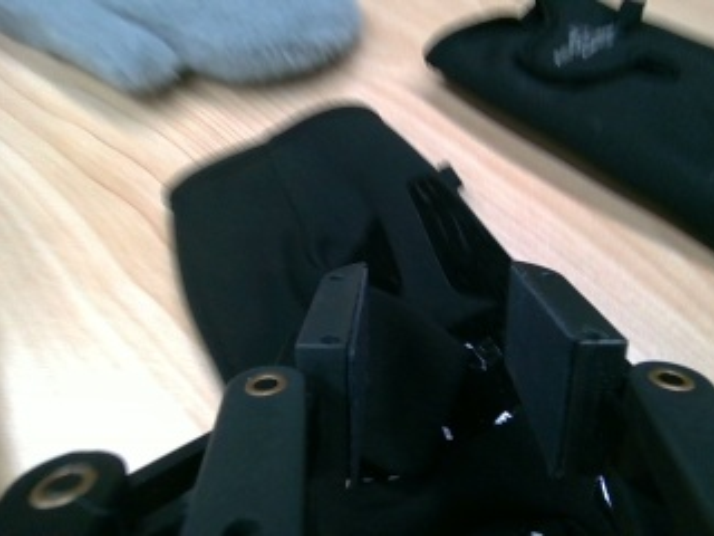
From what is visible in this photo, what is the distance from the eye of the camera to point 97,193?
193mm

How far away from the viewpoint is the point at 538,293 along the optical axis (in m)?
0.08

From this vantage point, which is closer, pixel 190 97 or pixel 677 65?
pixel 677 65

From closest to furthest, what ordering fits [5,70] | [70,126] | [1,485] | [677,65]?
[1,485]
[677,65]
[70,126]
[5,70]

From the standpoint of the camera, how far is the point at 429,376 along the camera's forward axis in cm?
10.6

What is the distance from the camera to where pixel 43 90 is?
229 mm

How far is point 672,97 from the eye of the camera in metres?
0.17

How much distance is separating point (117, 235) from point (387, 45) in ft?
0.47

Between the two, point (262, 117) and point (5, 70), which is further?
point (5, 70)

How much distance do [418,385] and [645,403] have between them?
0.05 metres

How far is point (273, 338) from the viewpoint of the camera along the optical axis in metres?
0.14

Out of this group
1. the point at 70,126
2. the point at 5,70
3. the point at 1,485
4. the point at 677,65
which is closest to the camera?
the point at 1,485

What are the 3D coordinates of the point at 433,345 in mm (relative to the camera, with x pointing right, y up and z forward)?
(18, -18, 110)

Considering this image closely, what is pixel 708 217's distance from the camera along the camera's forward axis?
0.489ft

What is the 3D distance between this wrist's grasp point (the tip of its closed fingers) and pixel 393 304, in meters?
0.01

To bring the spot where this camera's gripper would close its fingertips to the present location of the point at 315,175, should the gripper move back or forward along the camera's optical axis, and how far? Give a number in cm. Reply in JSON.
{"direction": "forward", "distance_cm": 5.9}

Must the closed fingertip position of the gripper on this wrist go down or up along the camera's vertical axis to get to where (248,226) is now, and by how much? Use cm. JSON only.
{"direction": "up", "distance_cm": 2.0}

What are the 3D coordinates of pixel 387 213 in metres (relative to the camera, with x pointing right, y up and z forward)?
(0.010, 0.017, 0.155)

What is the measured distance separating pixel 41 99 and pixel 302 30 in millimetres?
122

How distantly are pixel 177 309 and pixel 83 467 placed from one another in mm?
107

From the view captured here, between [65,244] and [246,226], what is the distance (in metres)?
0.07

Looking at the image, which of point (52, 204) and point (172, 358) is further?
point (52, 204)

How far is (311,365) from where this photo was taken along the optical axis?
72mm

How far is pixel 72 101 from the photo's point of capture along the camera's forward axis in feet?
0.73

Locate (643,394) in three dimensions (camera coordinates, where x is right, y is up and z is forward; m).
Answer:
(0.038, -0.017, 0.062)

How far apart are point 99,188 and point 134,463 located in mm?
107

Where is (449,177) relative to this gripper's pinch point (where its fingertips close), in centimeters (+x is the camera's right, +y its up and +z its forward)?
(1.6, 4.0, 6.6)
